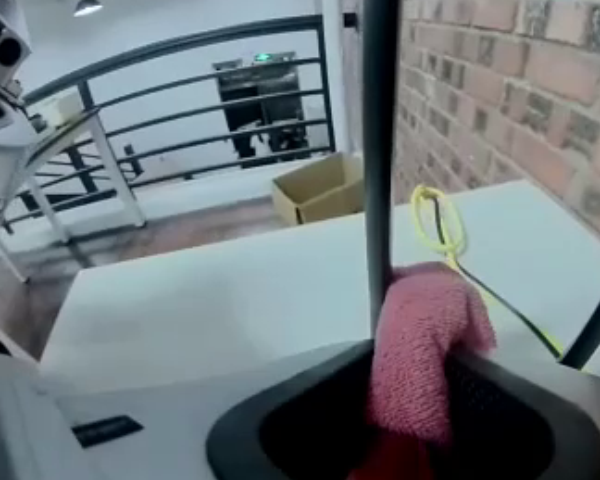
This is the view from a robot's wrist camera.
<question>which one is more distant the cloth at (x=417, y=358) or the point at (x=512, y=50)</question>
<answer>Farther: the point at (x=512, y=50)</answer>
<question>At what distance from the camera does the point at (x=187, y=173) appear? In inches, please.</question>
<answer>76.3 inches, roughly.</answer>
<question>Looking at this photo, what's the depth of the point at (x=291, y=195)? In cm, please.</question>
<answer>Its depth is about 145.6 centimetres.</answer>
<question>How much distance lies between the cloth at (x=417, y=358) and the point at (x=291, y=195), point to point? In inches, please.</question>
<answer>Roughly 55.0 inches in a straight line.</answer>
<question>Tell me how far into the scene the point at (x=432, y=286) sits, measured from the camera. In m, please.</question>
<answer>I'd estimate 0.100 metres.</answer>
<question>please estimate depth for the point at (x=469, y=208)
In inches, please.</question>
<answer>Maybe 11.0 inches.</answer>
